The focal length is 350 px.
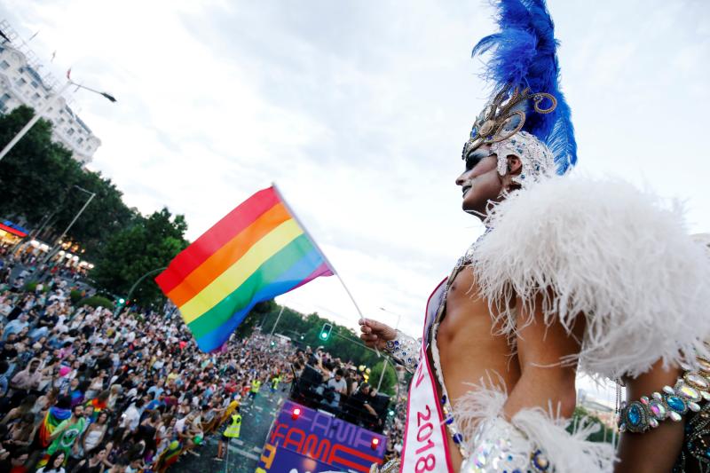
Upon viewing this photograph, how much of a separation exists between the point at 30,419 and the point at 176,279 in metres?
5.54

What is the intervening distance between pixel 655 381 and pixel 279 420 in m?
7.62

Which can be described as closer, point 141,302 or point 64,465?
point 64,465

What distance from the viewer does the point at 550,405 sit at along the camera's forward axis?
99cm

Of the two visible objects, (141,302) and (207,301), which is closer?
(207,301)

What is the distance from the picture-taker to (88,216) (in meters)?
51.4

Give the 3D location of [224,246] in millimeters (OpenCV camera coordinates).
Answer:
(-1638, 122, 4422)

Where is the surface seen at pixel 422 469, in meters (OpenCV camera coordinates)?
(0.25, 0.88, 1.34)

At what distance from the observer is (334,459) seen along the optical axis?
286 inches

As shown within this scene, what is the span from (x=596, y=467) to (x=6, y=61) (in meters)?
91.9

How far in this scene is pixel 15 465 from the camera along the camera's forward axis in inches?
237

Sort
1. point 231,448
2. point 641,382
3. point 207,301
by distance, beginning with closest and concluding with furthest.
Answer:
1. point 641,382
2. point 207,301
3. point 231,448

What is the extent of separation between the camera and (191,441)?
482 inches

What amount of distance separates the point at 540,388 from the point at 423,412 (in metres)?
0.63

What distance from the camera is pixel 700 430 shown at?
1.10 metres

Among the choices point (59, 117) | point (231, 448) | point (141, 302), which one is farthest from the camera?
point (59, 117)

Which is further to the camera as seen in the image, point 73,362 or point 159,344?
point 159,344

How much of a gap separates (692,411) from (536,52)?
206cm

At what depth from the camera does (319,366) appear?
10867 mm

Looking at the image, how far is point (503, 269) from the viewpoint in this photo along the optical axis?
3.96ft

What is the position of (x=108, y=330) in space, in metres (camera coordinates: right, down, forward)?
(-14.29, 5.46, 20.50)

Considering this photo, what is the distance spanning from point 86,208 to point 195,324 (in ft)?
194

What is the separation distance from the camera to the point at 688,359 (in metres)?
1.06
